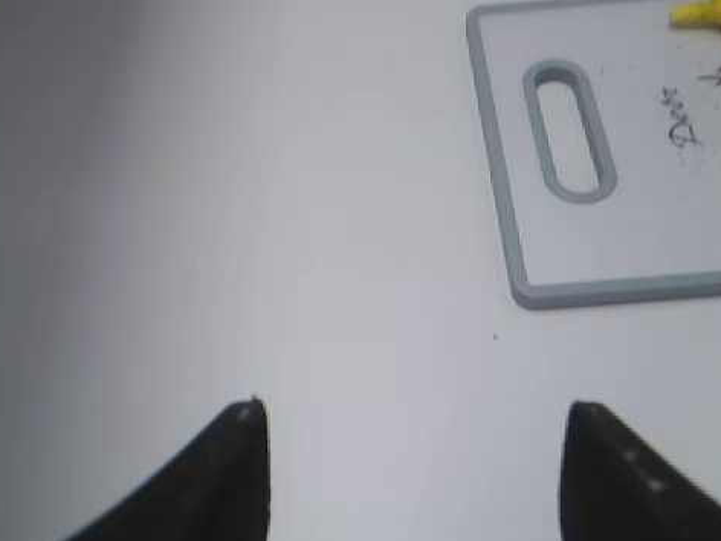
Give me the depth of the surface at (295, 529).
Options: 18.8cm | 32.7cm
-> 32.7cm
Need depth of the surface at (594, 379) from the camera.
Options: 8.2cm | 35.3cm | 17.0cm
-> 35.3cm
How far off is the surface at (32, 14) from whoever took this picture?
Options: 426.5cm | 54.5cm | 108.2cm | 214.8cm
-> 54.5cm
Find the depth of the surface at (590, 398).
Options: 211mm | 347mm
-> 347mm
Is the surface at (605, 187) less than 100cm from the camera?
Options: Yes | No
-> Yes
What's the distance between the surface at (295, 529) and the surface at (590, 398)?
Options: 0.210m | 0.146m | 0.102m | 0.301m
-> 0.146m
